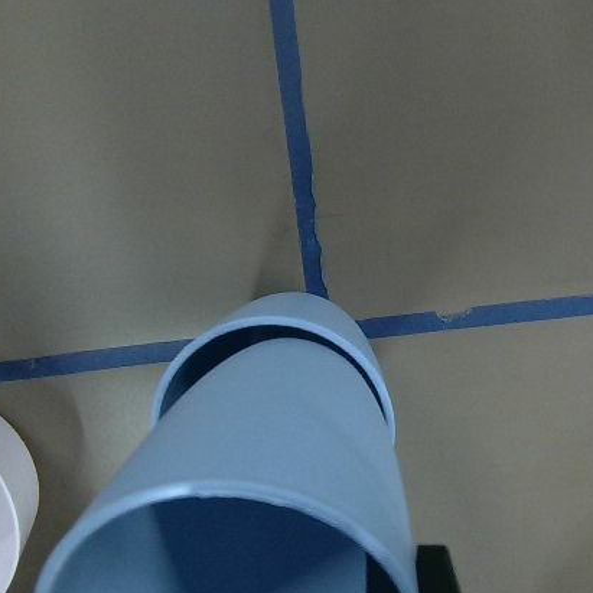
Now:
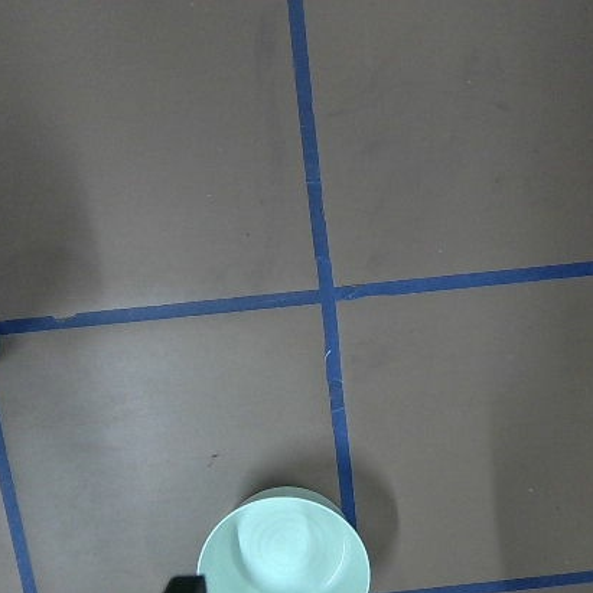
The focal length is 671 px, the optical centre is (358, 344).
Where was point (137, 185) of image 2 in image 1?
[587, 108]
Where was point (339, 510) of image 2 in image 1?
out of view
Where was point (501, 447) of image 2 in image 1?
out of view
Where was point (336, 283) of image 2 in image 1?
out of view
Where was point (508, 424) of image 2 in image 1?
out of view
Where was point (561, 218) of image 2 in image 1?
out of view
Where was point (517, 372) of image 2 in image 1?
out of view
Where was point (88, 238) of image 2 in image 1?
[502, 194]
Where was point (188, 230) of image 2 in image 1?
out of view
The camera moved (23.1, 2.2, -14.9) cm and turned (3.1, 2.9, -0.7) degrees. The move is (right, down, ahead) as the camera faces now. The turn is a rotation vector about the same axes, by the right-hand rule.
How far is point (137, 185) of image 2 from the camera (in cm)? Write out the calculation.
In image 1: (587, 108)
Lens distortion: small
With the camera's turn undone = (587, 108) rotated by (-3.1, -2.9, 0.7) degrees = (549, 154)
Disparity in x = 549 - 137 = 412 px
Pixels from centre = 549 - 358 = 191 px
Depth = (focal length * move right - pixels from centre * move ahead) / disparity = (671 * 23.1 - 191 * (-14.9)) / 412 = (15500.1 - (-2845.9)) / 412 = 18346 / 412 = 44.5 cm
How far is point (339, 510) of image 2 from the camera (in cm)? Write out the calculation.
In image 1: out of view, so can't triangulate
Depth by eye ≈ 47.7 cm
